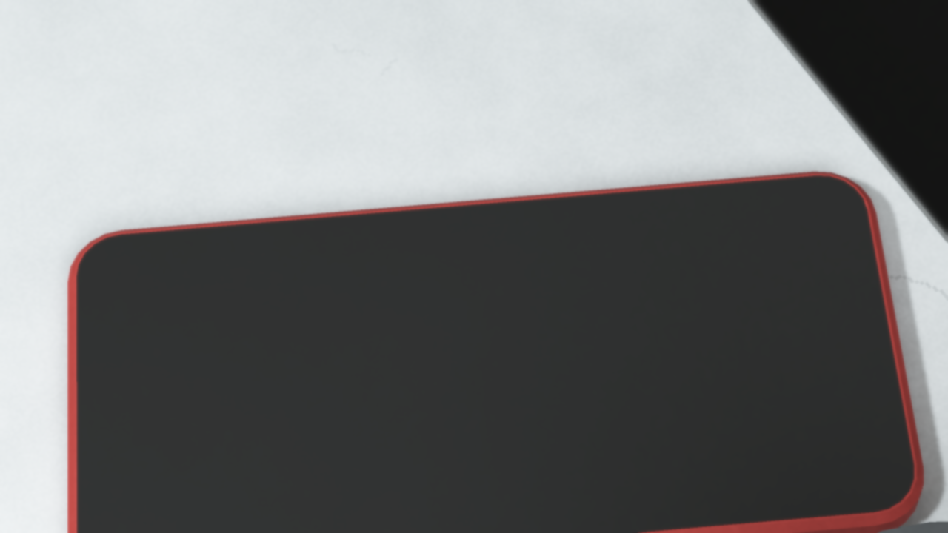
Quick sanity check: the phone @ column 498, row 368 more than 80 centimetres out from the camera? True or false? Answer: false
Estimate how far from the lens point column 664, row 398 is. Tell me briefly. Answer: Somewhere near 48.1 centimetres.
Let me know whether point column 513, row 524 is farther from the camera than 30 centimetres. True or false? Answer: true
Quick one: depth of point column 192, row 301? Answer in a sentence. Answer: I'd say 49.5 centimetres.
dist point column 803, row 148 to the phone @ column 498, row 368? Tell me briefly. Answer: approx 8.3 centimetres
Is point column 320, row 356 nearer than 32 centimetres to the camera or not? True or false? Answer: false
